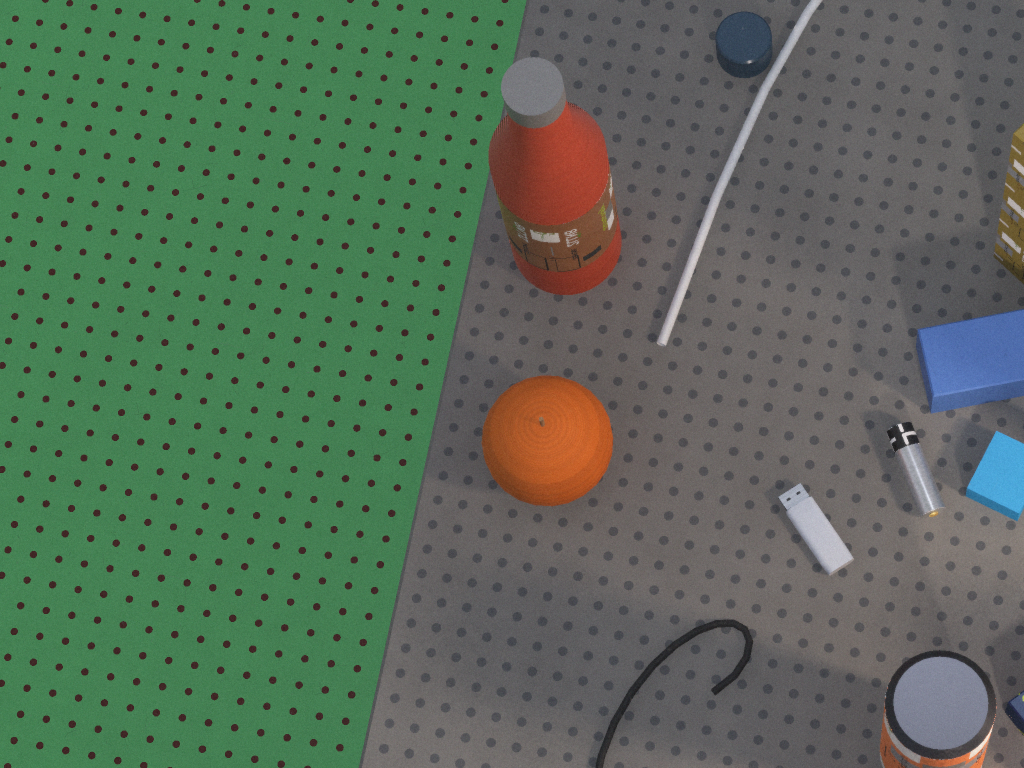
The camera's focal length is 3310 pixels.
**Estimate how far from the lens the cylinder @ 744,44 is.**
1.80 m

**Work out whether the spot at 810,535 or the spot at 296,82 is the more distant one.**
the spot at 296,82

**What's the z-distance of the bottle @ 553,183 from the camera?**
1.65 m

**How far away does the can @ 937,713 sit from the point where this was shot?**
1.58 m

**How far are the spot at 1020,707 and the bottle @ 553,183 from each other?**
0.36 m

